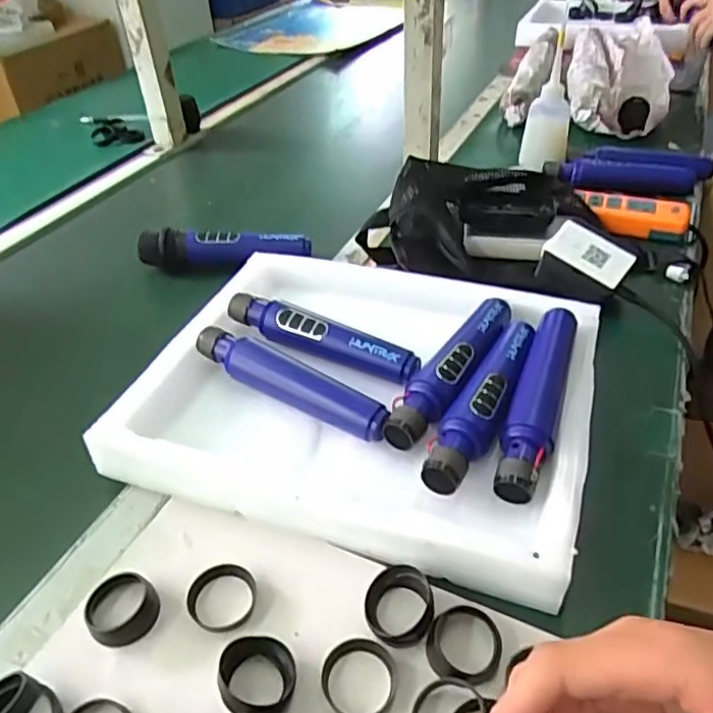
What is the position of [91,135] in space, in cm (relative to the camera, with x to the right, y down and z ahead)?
(-48.8, -40.6, 112.1)

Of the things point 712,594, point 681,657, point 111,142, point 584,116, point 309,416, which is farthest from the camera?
point 111,142

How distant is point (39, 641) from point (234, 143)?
98.4 cm

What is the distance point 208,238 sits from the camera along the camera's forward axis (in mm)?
728

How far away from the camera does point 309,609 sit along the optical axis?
1.311ft

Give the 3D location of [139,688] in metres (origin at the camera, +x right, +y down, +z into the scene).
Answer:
(-0.131, 0.199, 0.366)

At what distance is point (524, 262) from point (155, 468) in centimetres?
45.7

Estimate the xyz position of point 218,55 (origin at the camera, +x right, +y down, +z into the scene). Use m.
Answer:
(-0.379, -0.826, 1.672)

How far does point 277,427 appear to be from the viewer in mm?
505

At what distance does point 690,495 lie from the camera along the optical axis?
80.1 cm

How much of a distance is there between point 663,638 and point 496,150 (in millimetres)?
927

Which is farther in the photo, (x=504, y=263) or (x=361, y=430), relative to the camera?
(x=504, y=263)

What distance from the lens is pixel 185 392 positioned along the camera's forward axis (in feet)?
1.715

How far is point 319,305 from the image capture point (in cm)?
65.3

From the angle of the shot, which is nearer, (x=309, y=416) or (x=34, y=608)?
(x=34, y=608)

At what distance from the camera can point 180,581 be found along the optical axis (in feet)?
1.378

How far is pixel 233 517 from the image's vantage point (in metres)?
0.451

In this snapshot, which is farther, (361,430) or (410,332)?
(410,332)

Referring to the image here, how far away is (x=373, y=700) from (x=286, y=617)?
7.5cm

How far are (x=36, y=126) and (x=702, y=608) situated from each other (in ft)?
4.256

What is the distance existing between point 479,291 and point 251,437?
10.08 inches

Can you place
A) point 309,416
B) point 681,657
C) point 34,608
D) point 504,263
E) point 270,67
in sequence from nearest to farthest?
point 681,657 < point 34,608 < point 309,416 < point 504,263 < point 270,67

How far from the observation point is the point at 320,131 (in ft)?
3.809
